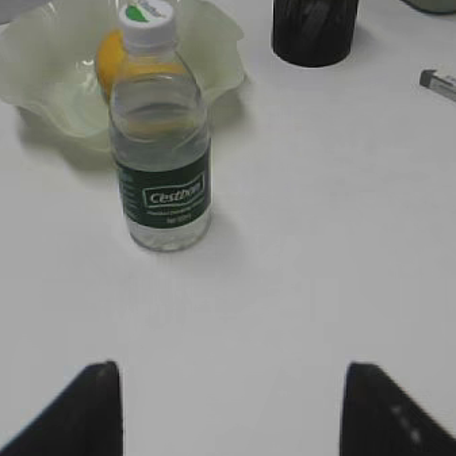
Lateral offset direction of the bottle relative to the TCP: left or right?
left

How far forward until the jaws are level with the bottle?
28.9 centimetres

